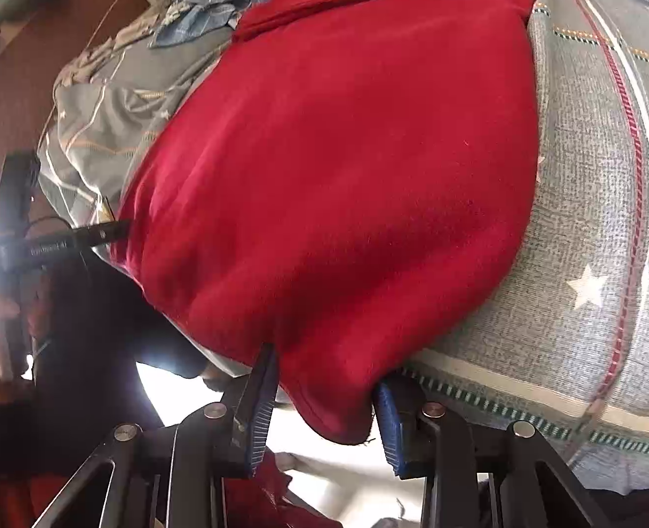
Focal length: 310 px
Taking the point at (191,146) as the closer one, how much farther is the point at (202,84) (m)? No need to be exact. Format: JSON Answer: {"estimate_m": 0.07}
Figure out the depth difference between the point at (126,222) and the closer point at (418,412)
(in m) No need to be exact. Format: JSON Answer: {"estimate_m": 0.15}
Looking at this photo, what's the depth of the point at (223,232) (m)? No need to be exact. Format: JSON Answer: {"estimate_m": 0.16}
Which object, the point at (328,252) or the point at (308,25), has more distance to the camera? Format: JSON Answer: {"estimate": "point at (308,25)"}
